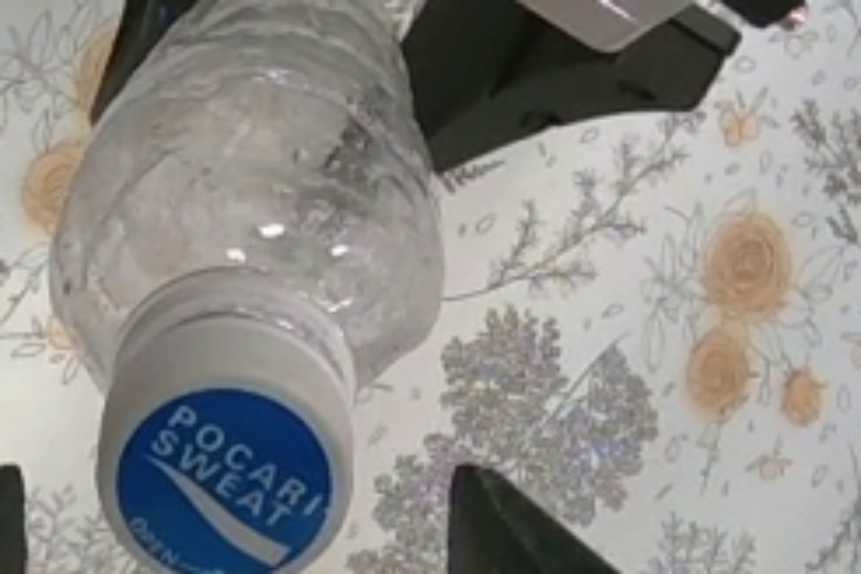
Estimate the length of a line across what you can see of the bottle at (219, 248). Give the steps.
Physical size ~ 5.6 cm
Endpoints: (75, 184), (417, 338)
Apparent size = sqrt((417 - 75)**2 + (338 - 184)**2) = 375 px
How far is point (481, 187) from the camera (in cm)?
47.2
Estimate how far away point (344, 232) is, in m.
0.188
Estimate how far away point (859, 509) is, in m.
0.529
